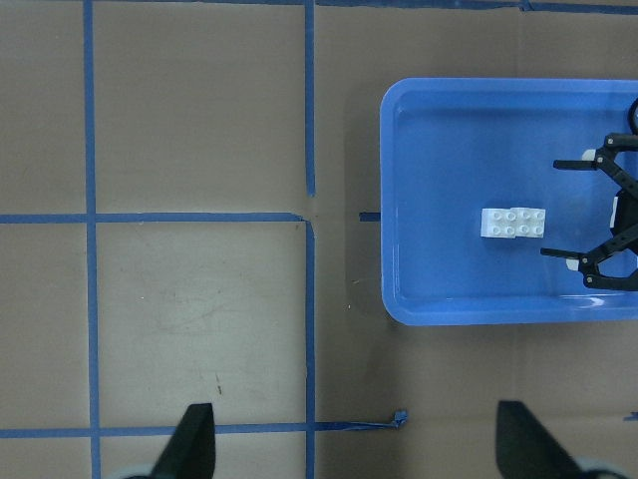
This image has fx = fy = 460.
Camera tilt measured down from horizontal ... 87°
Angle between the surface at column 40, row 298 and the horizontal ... 0°
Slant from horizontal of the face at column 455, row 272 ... 1°
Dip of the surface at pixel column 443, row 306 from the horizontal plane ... 69°
